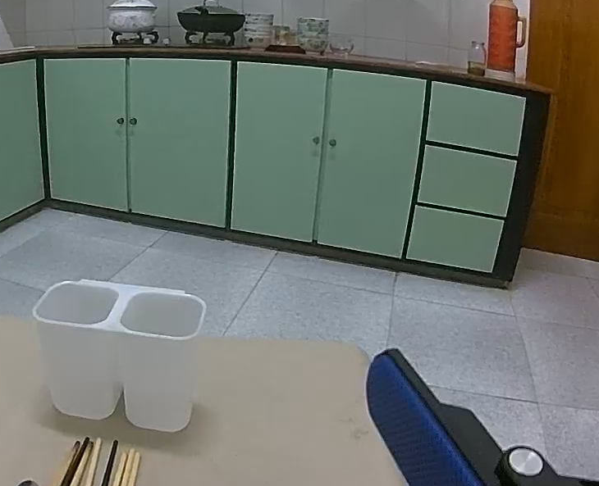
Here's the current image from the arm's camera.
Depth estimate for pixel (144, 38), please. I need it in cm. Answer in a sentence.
From the lens, pixel (144, 38) is about 207.0 centimetres away.
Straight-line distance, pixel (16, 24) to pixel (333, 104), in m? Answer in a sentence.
Between pixel (16, 24) and pixel (333, 104), the distance is 1.922 metres.
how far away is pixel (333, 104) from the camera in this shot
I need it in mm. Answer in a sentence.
The distance between the lens and pixel (333, 104) is 1786 millimetres.
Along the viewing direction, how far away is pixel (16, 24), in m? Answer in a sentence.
Pixel (16, 24) is at a depth of 2.331 metres.
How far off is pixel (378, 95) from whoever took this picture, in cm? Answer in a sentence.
Pixel (378, 95) lies at roughly 173.7 centimetres from the camera.
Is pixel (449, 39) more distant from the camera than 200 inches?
no
